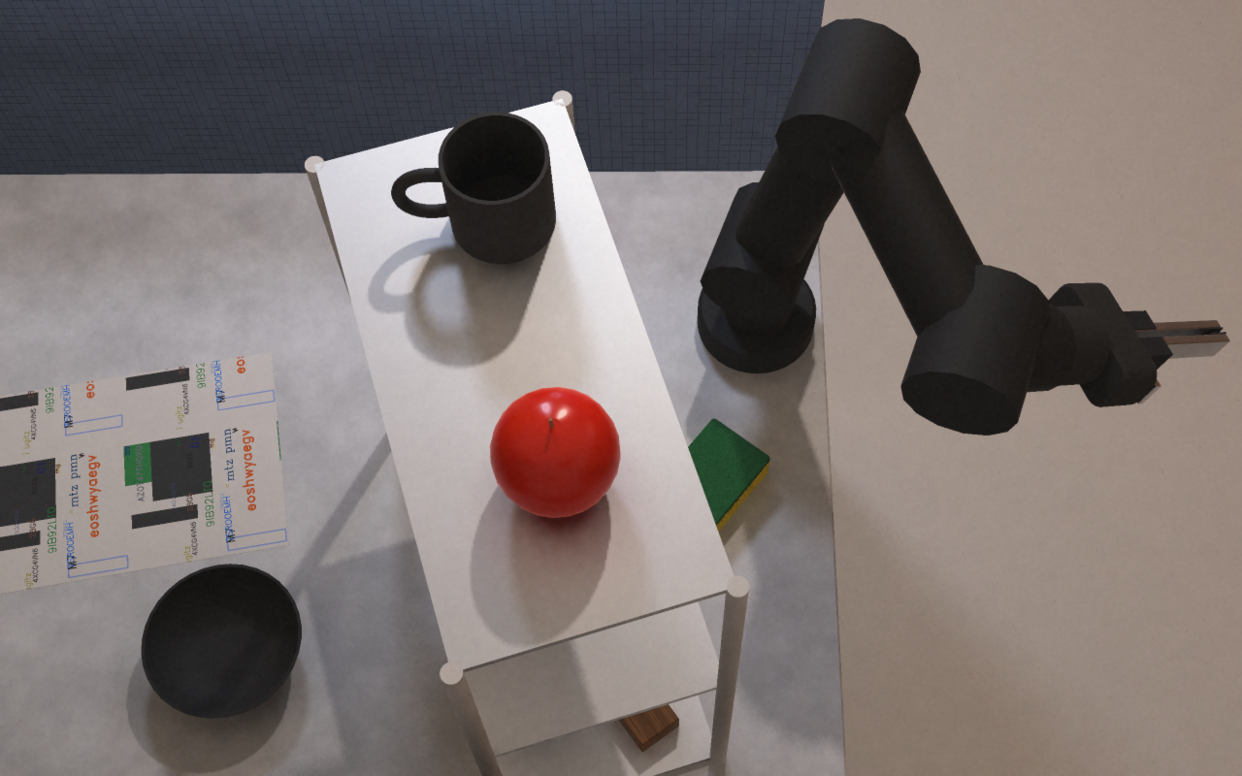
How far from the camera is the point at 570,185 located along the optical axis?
1195 millimetres

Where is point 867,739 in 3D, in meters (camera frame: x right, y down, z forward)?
(0.360, 0.513, 2.389)

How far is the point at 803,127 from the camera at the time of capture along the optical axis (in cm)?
125.1

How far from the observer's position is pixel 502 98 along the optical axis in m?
1.890

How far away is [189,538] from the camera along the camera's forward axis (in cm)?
155.5

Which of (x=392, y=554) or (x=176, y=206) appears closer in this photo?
(x=392, y=554)

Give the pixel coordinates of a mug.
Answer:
[490,173]

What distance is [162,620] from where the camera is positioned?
148.7 cm

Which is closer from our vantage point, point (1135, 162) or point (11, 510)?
point (11, 510)

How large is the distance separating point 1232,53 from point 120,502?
7.189 ft

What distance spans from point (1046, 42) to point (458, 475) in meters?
2.160

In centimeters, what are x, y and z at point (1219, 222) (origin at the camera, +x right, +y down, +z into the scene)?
(101.0, -27.9, 276.9)

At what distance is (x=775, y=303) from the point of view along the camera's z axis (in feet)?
4.910

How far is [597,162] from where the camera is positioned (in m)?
2.003

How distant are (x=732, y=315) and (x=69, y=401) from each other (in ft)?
2.167

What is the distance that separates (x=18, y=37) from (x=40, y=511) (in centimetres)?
56.2

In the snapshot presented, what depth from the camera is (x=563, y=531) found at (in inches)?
42.28

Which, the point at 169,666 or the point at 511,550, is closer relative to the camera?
the point at 511,550
